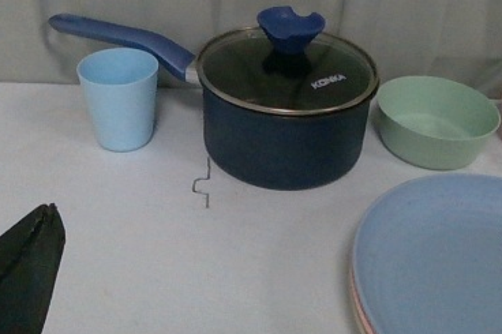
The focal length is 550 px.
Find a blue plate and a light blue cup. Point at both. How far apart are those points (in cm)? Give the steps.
Blue plate: at (429, 256), depth ≈ 41.7 cm
Light blue cup: at (124, 122), depth ≈ 51.5 cm
Gap in the image plane ≈ 27.0 cm
Depth gap = 51.5 - 41.7 = 9.8 cm
Straight-line distance = √(gap in the image plane² + depth gap²) = √(27.0² + 9.8²) = 28.7 cm
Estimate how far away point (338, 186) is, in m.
0.51
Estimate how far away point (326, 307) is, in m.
0.38
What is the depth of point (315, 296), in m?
0.39
